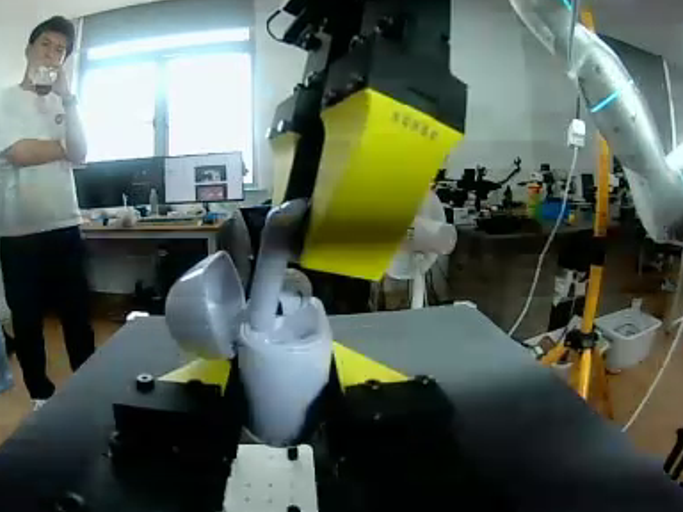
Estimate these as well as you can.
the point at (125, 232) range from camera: 196 cm
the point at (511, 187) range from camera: 268 cm
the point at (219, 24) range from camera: 244 cm
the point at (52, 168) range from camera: 98 cm
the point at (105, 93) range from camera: 254 cm
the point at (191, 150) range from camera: 277 cm
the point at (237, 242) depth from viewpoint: 251 cm
